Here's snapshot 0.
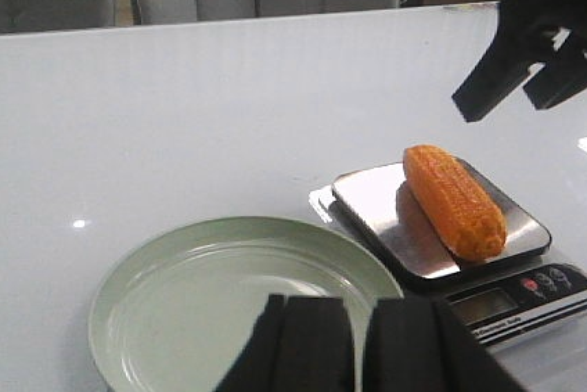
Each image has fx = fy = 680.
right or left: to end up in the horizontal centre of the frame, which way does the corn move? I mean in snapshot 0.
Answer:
left
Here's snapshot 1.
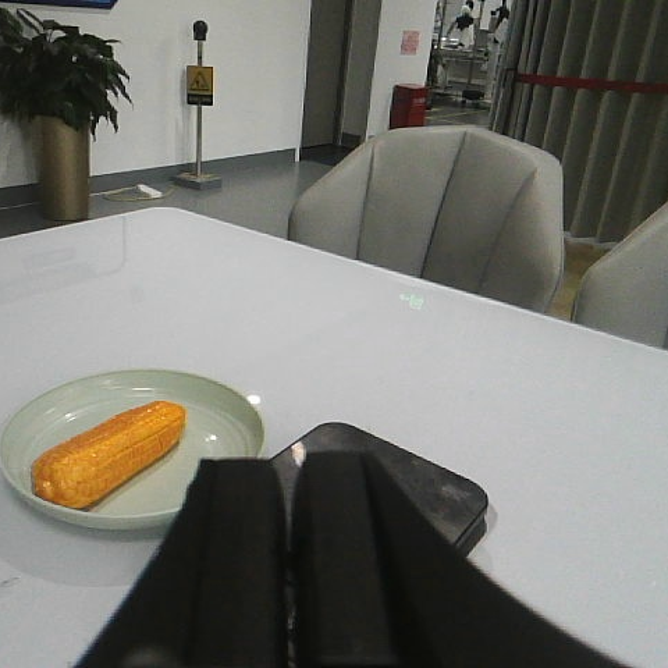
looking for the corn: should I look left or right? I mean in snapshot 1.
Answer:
left
